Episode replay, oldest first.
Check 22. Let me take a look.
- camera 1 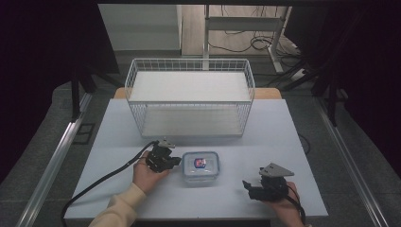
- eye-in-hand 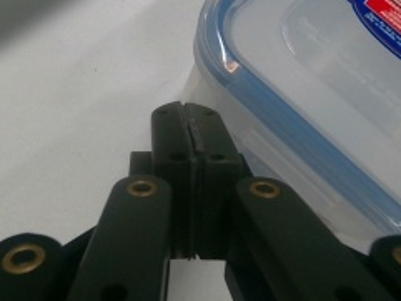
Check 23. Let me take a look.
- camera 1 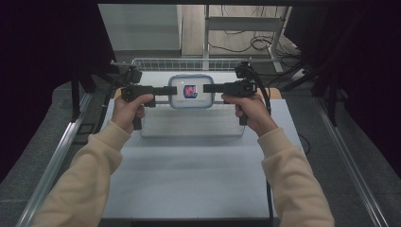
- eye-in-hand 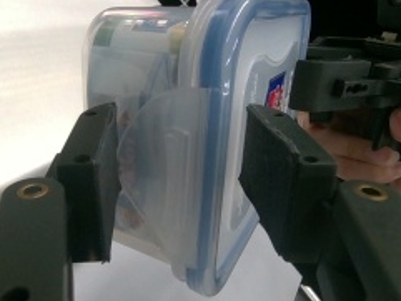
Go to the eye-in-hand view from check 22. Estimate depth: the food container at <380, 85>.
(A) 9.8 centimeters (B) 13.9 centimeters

(A)

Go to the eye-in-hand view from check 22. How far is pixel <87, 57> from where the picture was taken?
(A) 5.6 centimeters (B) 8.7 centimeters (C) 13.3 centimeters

(C)

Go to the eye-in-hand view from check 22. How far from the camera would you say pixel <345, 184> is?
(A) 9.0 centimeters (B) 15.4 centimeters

(A)

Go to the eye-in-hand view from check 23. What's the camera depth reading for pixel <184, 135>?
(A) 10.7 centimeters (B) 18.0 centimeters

(A)

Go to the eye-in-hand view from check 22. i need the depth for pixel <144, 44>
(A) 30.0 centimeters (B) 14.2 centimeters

(B)

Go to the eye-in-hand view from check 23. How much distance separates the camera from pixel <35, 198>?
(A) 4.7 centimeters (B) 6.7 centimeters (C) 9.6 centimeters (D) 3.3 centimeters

(B)

